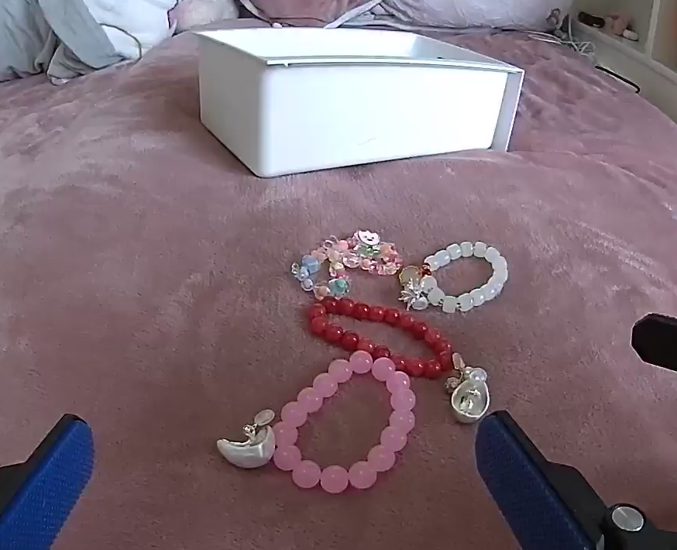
(1) What depth would a depth sensor at the camera report for the spot at pixel (166, 367) (cm)? Reply in plain English.
Solution: About 21.3 cm from the camera.
(2) So how far away from us is the spot at pixel (521, 216) in this picture (cm)? Reply in plain English.
Solution: Roughly 36.5 cm from the viewpoint.
(3) Does the spot at pixel (396, 479) appear closer to the camera than the spot at pixel (39, 22) in this picture?
Solution: yes
(4) Estimate the distance between the camera and the spot at pixel (372, 82). In cm, please. Reply in plain English.
Solution: About 36.3 cm.
(5) The spot at pixel (116, 401) or the spot at pixel (475, 361): which one is nearer the camera? Reply in plain English.
Solution: Should be the spot at pixel (116, 401).
(6) How far is the spot at pixel (521, 216) from the spot at pixel (116, 401) (cm)? Reply in plain English.
Solution: Roughly 32.1 cm.
(7) Taking depth into account, what's the distance between the spot at pixel (475, 361) and the spot at pixel (372, 82) (cm)? Reply in plain English.
Solution: roughly 23.5 cm
